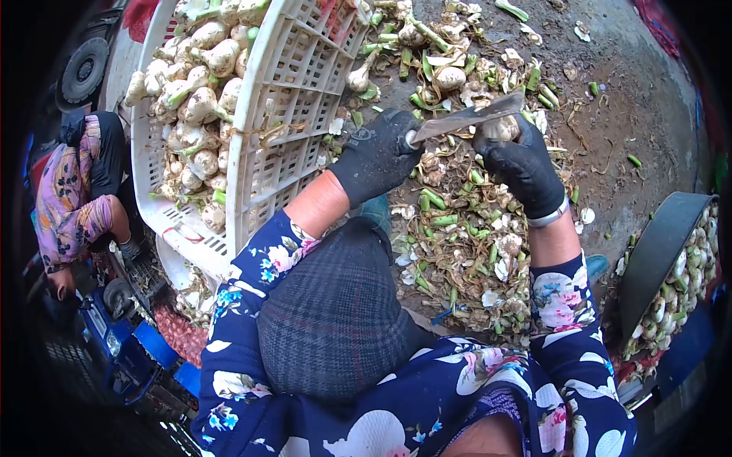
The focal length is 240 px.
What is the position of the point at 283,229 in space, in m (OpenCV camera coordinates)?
(-0.106, -0.001, 0.237)

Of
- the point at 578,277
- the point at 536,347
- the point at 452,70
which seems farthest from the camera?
the point at 452,70

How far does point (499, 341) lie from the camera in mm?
641

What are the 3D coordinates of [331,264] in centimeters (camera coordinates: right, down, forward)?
(-5.3, 3.5, 23.8)

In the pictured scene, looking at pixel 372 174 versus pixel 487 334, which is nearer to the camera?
pixel 372 174

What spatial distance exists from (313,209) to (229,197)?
10.4cm

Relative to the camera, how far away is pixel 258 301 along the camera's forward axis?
0.212 metres

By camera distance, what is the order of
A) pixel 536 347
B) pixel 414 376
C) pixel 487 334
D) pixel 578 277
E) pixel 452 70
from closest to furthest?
pixel 414 376 < pixel 578 277 < pixel 536 347 < pixel 452 70 < pixel 487 334

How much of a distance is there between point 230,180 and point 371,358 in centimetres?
22.7

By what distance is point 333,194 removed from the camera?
0.239 metres

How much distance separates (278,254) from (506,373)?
0.824ft

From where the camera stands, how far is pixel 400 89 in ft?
1.292

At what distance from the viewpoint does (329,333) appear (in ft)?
0.518

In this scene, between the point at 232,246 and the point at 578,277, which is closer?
the point at 578,277

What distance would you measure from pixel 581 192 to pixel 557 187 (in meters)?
0.351

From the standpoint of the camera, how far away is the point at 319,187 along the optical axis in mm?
242

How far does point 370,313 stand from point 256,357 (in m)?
0.109

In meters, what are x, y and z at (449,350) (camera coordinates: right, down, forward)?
(0.068, 0.122, 0.209)

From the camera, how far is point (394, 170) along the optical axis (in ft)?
0.805

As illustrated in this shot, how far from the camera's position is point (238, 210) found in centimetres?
25.0

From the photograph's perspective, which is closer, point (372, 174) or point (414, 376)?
point (414, 376)

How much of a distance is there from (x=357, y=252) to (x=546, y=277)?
23.4cm

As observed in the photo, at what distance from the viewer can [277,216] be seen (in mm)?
246
